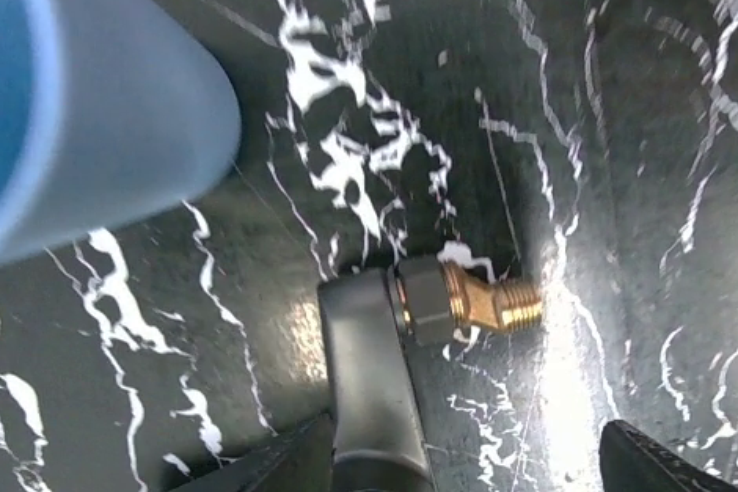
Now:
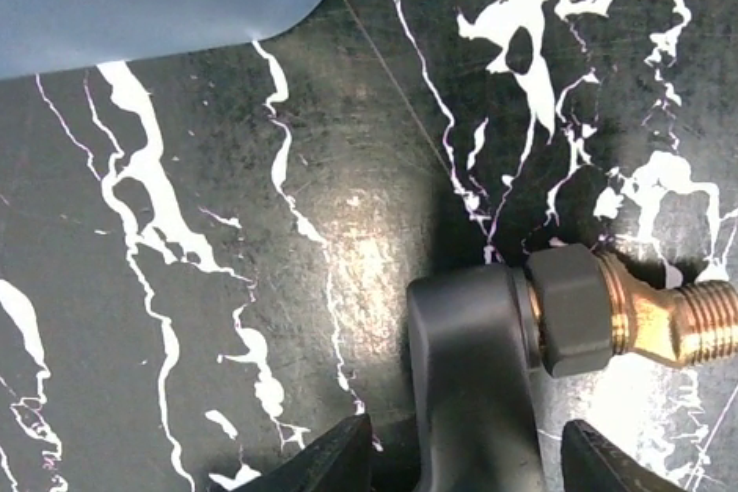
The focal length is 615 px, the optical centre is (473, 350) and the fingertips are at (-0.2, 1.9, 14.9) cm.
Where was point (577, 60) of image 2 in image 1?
[387, 194]
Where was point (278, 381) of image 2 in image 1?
[216, 426]
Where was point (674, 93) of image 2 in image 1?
[451, 207]
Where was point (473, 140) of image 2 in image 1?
[330, 248]
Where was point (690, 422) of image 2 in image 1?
[508, 421]
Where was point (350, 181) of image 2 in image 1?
[254, 281]
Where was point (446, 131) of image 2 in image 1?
[312, 243]
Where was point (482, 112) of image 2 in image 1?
[333, 230]
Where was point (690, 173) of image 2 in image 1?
[471, 253]
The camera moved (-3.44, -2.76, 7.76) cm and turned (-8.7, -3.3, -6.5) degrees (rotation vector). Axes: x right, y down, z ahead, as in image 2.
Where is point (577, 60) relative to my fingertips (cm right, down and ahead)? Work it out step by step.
Same point in image 1: (387, 194)
Lens distortion: small
Without the rotation = (387, 194) rotated by (8.7, 3.3, 6.5) degrees = (444, 84)
Disparity in x = 444 − 577 = -133 px
Pixels from centre = 444 − 473 = -29 px
Depth = (focal length × move right − pixels from centre × move ahead) ÷ disparity = (615 × (-3.44) − (-29) × 7.76) ÷ (-133) = (-2115.6 − (-225.04)) ÷ (-133) = -1890.56 ÷ (-133) = 14.2 cm
Right of the camera = (x − centre x) × depth ÷ focal length = (577 − 473) × 14.2 ÷ 615 = 2.4 cm
Down from the camera = (y − centre y) × depth ÷ focal length = (60 − 350) × 14.2 ÷ 615 = -6.7 cm
From the fingertips = (right, down, depth) − fingertips = (2.4, -6.7, 14.2) − (-0.2, 1.9, 14.9) = (2.6, -8.6, -0.7) cm
Would the fingertips close on that exact spot? no
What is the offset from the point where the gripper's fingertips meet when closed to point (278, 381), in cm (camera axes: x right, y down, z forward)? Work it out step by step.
Same point in image 1: (216, 426)
Lens distortion: small
Without the rotation = (216, 426) rotated by (8.7, 3.3, 6.5) degrees = (256, 305)
Disparity in y = 305 − 381 = -76 px
Pixels from centre = 305 − 350 = -45 px
Depth = (focal length × move down − pixels from centre × move ahead) ÷ disparity = (615 × (-2.76) − (-45) × 7.76) ÷ (-76) = (-1697.4 − (-349.2)) ÷ (-76) = -1348.2 ÷ (-76) = 17.7 cm
Right of the camera = (x − centre x) × depth ÷ focal length = (278 − 473) × 17.7 ÷ 615 = -5.6 cm
Down from the camera = (y − centre y) × depth ÷ focal length = (381 − 350) × 17.7 ÷ 615 = 0.9 cm
From the fingertips = (right, down, depth) − fingertips = (-5.6, 0.9, 17.7) − (-0.2, 1.9, 14.9) = (-5.4, -1.0, 2.8) cm
Would the fingertips close on that exact spot? no
